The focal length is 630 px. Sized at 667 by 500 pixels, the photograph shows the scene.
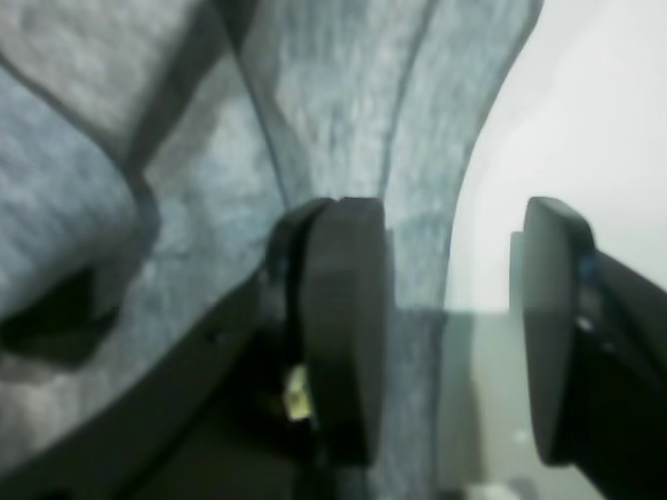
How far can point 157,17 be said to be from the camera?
0.123 metres

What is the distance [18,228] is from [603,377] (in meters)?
0.098

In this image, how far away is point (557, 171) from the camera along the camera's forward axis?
0.129m

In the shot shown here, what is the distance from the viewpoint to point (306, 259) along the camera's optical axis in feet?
0.283

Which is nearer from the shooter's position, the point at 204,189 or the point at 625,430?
the point at 625,430

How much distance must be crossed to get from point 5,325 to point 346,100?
7.4 cm

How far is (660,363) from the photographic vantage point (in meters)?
0.063

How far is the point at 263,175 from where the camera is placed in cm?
14.0

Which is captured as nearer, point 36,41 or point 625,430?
point 625,430

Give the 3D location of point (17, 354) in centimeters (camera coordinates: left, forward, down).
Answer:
(6.2, 14.6, 2.2)

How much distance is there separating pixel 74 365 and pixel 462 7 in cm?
11.1

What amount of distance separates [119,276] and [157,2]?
0.055 m

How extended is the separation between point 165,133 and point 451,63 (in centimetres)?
6.0

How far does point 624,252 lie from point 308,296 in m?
0.080

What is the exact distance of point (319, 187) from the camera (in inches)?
5.49

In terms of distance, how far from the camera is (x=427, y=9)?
5.01 inches

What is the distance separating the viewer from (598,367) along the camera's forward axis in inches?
2.95

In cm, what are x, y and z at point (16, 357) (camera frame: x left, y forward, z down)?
(6.3, 14.7, 2.2)

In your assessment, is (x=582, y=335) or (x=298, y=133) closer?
(x=582, y=335)

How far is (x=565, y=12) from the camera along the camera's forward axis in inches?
4.90

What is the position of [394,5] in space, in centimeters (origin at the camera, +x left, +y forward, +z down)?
(-1.3, 12.9, -4.9)
